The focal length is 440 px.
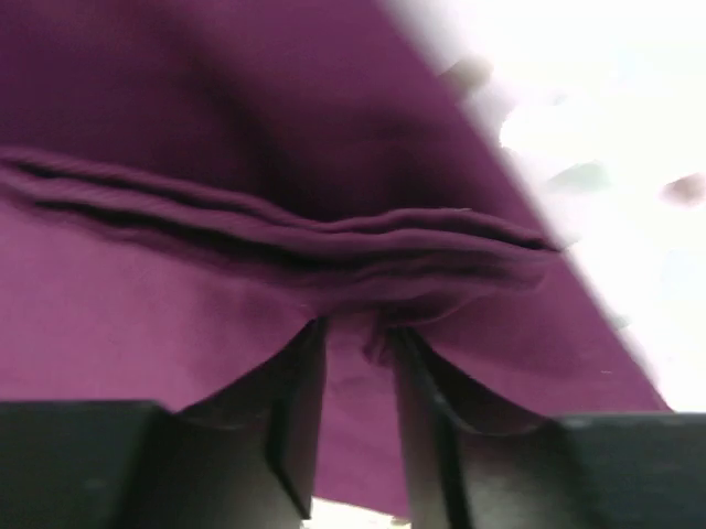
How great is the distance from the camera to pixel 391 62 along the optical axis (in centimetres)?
9.7

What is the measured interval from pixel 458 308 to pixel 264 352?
6.9cm

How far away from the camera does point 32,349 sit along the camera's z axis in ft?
0.513

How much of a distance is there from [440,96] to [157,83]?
68mm

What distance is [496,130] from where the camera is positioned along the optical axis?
10.7 centimetres

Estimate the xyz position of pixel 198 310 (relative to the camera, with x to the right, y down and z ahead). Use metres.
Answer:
(-0.055, 0.013, 0.145)

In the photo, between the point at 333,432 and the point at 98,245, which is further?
the point at 333,432

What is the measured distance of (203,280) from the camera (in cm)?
14.0

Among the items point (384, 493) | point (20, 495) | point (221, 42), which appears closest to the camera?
point (20, 495)

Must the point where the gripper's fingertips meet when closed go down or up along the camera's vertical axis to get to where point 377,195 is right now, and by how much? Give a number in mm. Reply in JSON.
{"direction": "up", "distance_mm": 39}

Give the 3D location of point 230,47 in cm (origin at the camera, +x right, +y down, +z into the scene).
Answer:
(-3.0, -5.1, 9.7)

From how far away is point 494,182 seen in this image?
113 millimetres

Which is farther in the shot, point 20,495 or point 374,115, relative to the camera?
point 374,115

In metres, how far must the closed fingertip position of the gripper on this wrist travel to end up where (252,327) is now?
0.036

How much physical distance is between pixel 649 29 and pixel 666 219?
0.051m

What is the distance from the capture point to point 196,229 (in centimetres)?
12.5

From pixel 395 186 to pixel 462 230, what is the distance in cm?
2.2

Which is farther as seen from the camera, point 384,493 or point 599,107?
point 384,493

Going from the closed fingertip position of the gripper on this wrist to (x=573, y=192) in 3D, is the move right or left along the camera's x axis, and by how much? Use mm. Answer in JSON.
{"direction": "right", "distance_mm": 58}

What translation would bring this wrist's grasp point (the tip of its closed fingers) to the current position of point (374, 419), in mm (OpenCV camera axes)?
(7, 46, 38)

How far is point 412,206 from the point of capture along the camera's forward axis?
0.395 feet

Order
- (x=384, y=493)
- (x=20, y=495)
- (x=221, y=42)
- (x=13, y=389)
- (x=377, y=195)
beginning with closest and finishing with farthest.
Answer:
(x=20, y=495) < (x=221, y=42) < (x=377, y=195) < (x=13, y=389) < (x=384, y=493)

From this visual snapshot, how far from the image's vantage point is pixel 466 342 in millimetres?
145

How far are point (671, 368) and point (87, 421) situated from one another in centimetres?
18.1

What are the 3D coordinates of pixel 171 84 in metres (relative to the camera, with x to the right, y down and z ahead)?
(-0.046, -0.045, 0.104)

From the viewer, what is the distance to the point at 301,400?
0.277ft

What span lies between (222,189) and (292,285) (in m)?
0.035
